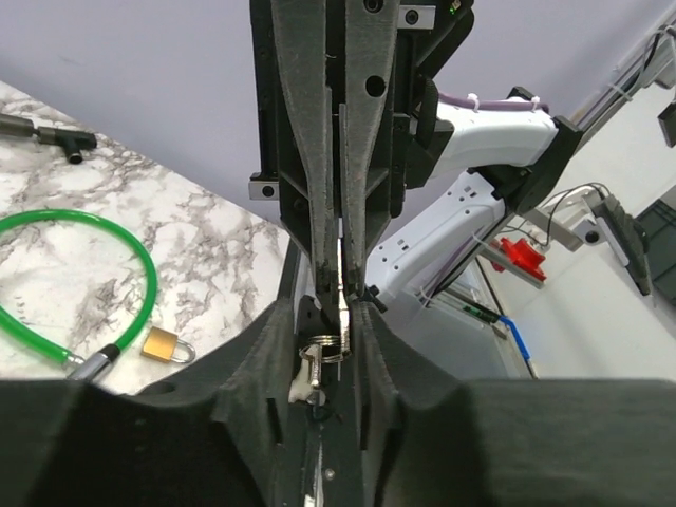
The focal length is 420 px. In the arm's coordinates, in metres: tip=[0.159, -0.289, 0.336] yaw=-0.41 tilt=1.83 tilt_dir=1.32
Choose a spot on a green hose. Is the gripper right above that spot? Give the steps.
Green hose: at (53, 351)
Going straight down, the gripper lands at: (322, 311)
Offset right in the image ~ -0.136 m
Offset up in the image ~ 0.167 m, ignoring height (the point only appears below the landing spot because of the viewpoint)
Image right, in the arm's axes = (cos(yaw), sin(yaw)) = (cos(-0.41), sin(-0.41)) = (0.917, -0.399)
Image up, in the arm's axes = (-sin(yaw), cos(yaw)) = (0.399, 0.917)
Move = offset right * image right + offset up * image up = -0.136 * (0.917, -0.399) + 0.167 * (0.399, 0.917) = (-0.058, 0.207) m
Target = tip + move = (0.159, -0.289) + (-0.058, 0.207) = (0.101, -0.082) m
Length of the move = sqrt((-0.058)**2 + 0.207**2) = 0.215 m
Lined up (within 0.02 m)? 0.215 >= 0.02, so no
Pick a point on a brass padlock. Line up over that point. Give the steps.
Brass padlock: at (161, 343)
Going straight down, the gripper lands at: (322, 311)
Offset right in the image ~ -0.050 m
Offset up in the image ~ 0.223 m, ignoring height (the point only appears below the landing spot because of the viewpoint)
Image right, in the arm's axes = (cos(yaw), sin(yaw)) = (cos(-0.41), sin(-0.41)) = (0.917, -0.399)
Image up, in the arm's axes = (-sin(yaw), cos(yaw)) = (0.399, 0.917)
Move = offset right * image right + offset up * image up = -0.050 * (0.917, -0.399) + 0.223 * (0.399, 0.917) = (0.043, 0.224) m
Target = tip + move = (0.159, -0.289) + (0.043, 0.224) = (0.202, -0.065) m
Length of the move = sqrt(0.043**2 + 0.224**2) = 0.228 m
Already lined up (within 0.02 m)? 0.228 >= 0.02, so no
